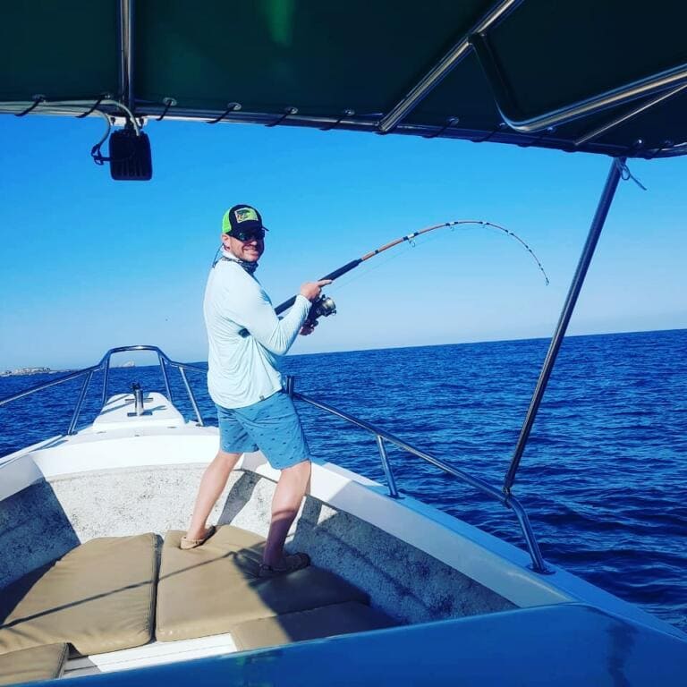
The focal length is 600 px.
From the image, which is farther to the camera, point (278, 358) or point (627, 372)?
point (627, 372)

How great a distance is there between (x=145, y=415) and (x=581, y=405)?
572 inches

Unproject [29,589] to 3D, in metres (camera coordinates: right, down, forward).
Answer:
(-1.54, 1.21, 2.92)

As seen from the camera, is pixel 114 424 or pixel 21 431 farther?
pixel 21 431

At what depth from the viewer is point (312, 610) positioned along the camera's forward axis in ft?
8.28

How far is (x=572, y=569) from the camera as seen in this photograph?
17.7ft

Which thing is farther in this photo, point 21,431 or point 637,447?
point 21,431

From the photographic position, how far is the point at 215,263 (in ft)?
9.32

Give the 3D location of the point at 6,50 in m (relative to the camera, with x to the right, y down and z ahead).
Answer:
(-0.80, -0.69, 1.41)

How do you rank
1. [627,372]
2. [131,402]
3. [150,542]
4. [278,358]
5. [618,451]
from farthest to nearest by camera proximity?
[627,372]
[618,451]
[131,402]
[150,542]
[278,358]

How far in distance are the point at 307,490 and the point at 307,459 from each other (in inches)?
17.0

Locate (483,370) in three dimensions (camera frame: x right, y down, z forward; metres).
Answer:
(8.83, 1.72, 37.59)

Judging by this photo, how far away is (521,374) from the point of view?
32469 millimetres

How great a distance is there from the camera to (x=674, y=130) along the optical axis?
81.0 inches

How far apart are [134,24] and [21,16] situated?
243 mm

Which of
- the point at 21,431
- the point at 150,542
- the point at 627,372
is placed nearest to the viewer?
the point at 150,542

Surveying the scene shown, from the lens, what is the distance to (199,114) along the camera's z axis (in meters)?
1.83

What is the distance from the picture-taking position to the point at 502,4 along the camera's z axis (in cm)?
143

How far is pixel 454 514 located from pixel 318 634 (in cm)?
489

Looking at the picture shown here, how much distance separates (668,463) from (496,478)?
2.78 metres

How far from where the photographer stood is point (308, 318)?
2.98 metres

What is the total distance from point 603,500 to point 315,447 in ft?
17.7

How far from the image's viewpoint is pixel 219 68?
63.1 inches
